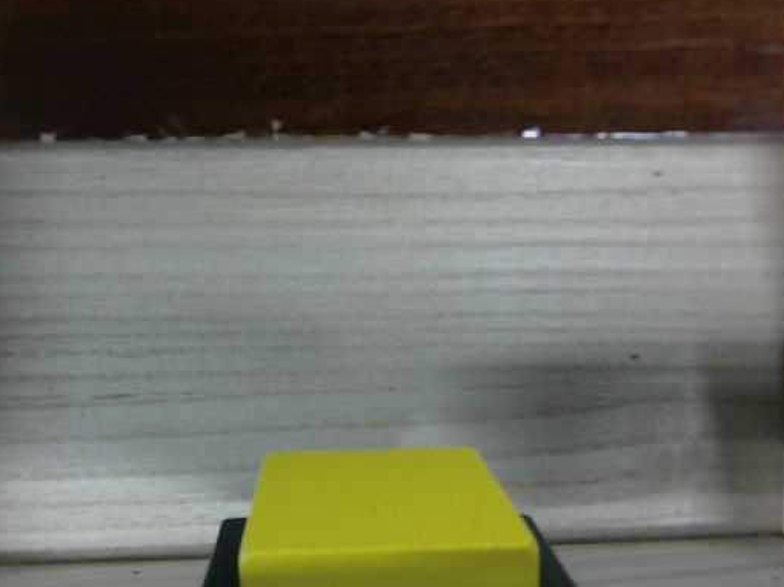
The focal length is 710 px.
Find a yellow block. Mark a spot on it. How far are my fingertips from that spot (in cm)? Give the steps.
Where the fingertips would meet: at (374, 554), depth ≈ 16.0 cm
Yellow block: at (385, 557), depth ≈ 11.4 cm
Forward = object depth − fingertip depth = 11.4 − 16.0 = -4.6 cm
Right of the fingertips ≈ -0.2 cm
Down from the fingertips ≈ -1.6 cm
Distance = √(forward² + right² + down²) = √((-4.6)² + (-0.2)² + (-1.6)²) = 4.9 cm
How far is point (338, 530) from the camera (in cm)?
12.0
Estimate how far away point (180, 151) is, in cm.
16.0
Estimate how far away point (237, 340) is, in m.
0.169
